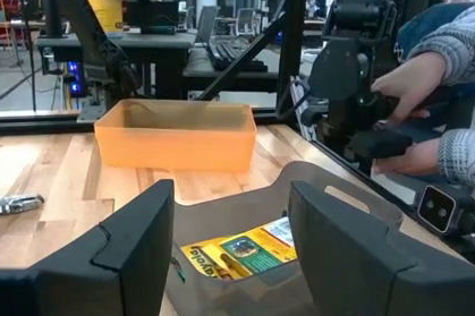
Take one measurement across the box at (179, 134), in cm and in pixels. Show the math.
Actual span ~ 24.2 cm
Edge pixels: (95, 131), (254, 138)
Span in the image = sqrt((254 - 95)**2 + (138 - 131)**2) = 159 px
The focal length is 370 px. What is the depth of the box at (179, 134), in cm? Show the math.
Distance = focal length * actual span / span in the image = 370 * 24.2 / 159 = 56.3 cm
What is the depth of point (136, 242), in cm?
6.8
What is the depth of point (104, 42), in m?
0.696
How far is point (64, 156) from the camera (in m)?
0.617
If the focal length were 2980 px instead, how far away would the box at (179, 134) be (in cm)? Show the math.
Distance = focal length * actual span / span in the image = 2980 * 24.2 / 159 = 453.6 cm
